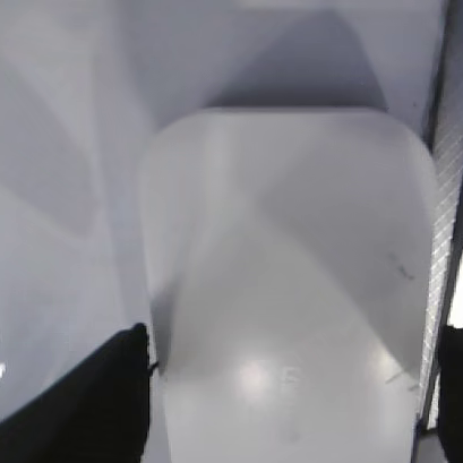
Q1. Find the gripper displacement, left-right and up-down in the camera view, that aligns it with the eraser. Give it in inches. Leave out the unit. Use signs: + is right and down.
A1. (+0.0, -0.3)

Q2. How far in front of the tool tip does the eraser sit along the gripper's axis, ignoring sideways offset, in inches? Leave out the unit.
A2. 0.3

